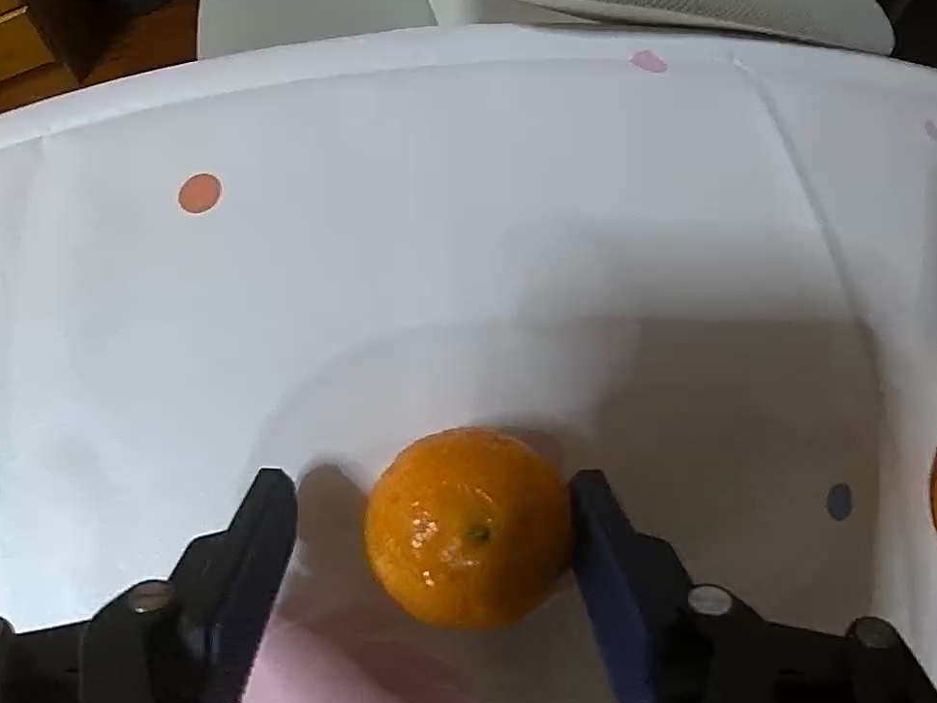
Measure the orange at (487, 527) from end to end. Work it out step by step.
Physical size ≈ 3.8 cm
Opposite edges: (364, 527), (571, 527)
Size in the image = 571 − 364 = 207 px
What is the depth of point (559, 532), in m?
0.10
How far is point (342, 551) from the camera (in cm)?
12.8
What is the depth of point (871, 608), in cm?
12.1
